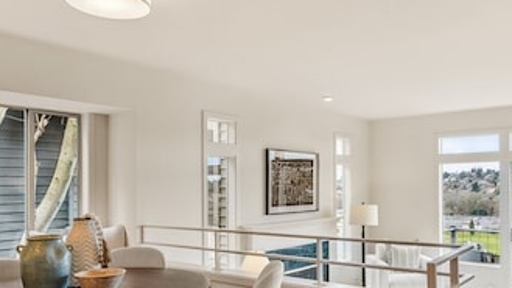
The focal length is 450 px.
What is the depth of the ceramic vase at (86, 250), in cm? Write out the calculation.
Endpoints: (91, 214), (75, 285)
True size ≈ 38.4 cm
Size in pixels = √((91 - 75)² + (285 - 214)²) = 73 px
Distance = focal length · true size / size in pixels = 450 · 38.4 / 73 = 236.7 cm
